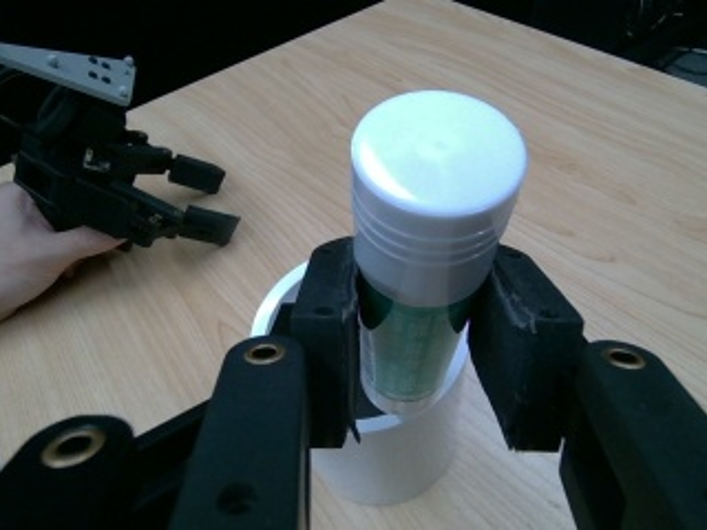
Query: I'd like to know which is nearer the camera: pixel (529,480) or the white cylindrical cup @ (385,458).
Result: The white cylindrical cup @ (385,458), I think.
Query: Between pixel (213,241) and the white cap @ (429,221), which is further from where the shot was taken?
Result: Looks like pixel (213,241).
Query: Distance between the white cap @ (429,221) and the white cylindrical cup @ (385,458) please
Answer in cm.
Result: 14.0 centimeters
Query: How far is pixel (529,480) away from pixel (449,403)? Answer in cm.
Result: approx 8.7 centimeters
Query: What is the distance between the camera and pixel (45,369)? Answer in cm.
Result: 31.5 centimeters from the camera.
Query: Give me the depth of pixel (557,281). Answer in cm.
Result: Close to 30.3 centimeters.
